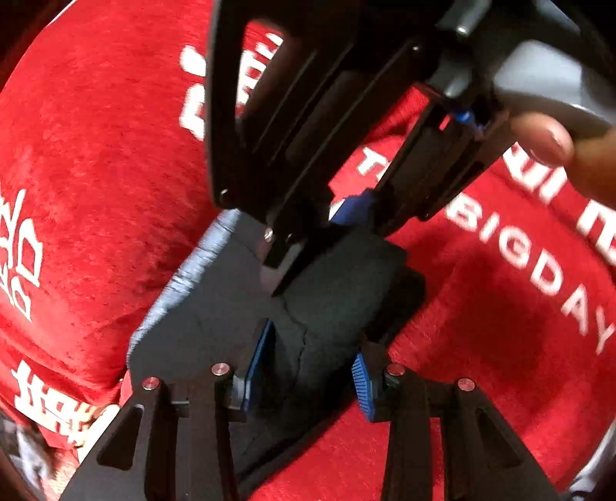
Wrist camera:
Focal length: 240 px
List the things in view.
Black grippers, a dark folded cloth, red fabric with white lettering, and part of a hand.
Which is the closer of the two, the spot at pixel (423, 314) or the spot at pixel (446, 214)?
spot at pixel (423, 314)
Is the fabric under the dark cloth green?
No, it's red.
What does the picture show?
Black grippers are at a piece of dark folded cloth lying on red fabric with white lettering, with part of a person's hand at the right.
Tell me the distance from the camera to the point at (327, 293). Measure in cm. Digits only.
12
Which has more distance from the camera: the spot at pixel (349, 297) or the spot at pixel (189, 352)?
spot at pixel (189, 352)
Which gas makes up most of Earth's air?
Nitrogen.
